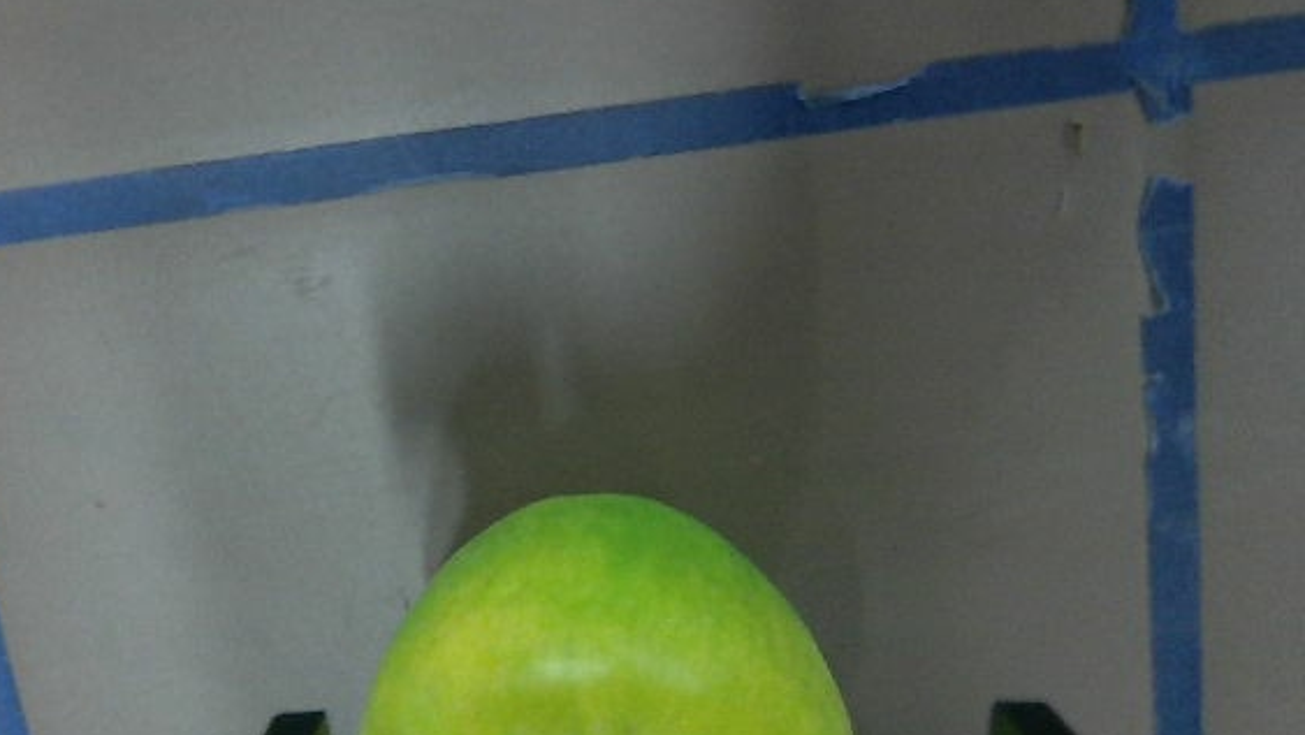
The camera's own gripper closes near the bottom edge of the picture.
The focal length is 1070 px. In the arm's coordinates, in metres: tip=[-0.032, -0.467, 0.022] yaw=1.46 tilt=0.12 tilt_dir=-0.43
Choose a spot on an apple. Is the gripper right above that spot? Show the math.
Apple: pixel (608, 712)
Going straight down, the gripper lands at: (652, 729)
Gap right in the image ≈ -0.007 m
Gap up in the image ≈ 0.014 m
Image right, in the arm's axes = (cos(yaw), sin(yaw)) = (cos(1.46), sin(1.46)) = (0.111, 0.994)
Image up, in the arm's axes = (-sin(yaw), cos(yaw)) = (-0.994, 0.111)
Move = gap right × image right + gap up × image up = -0.007 × (0.111, 0.994) + 0.014 × (-0.994, 0.111) = (-0.015, -0.005) m
Target = tip + move = (-0.032, -0.467) + (-0.015, -0.005) = (-0.047, -0.472) m
Length of the move = √((-0.015)² + (-0.005)²) = 0.016 m
Lined up (within 0.02 m)? 0.016 < 0.02, so yes
